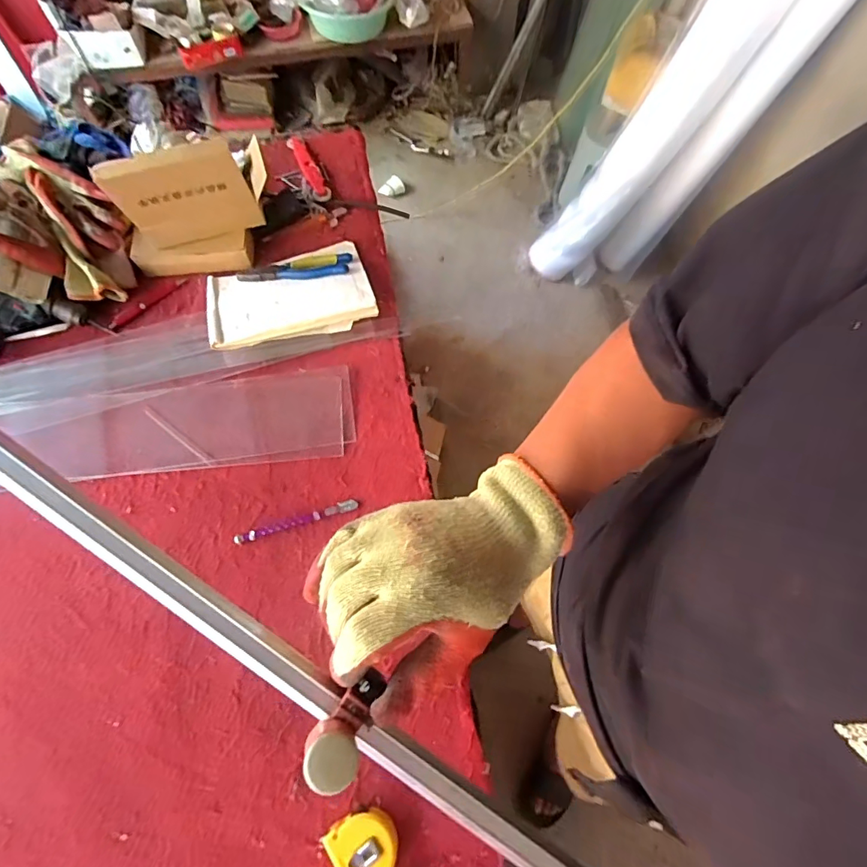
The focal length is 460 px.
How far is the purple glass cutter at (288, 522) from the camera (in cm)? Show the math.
Edges: (233, 542), (360, 503)
True size across the line of sight ≈ 18.3 cm
Apparent size = √((360 - 233)² + (542 - 503)²) = 133 px
Distance from the camera = focal length · true size / apparent size = 460 · 18.3 / 133 = 63.3 cm
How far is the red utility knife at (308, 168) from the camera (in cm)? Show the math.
Edges: (290, 137), (327, 200)
True size across the line of sight ≈ 13.9 cm
Apparent size = √((327 - 290)² + (200 - 137)²) = 73 px
Distance from the camera = focal length · true size / apparent size = 460 · 13.9 / 73 = 87.6 cm
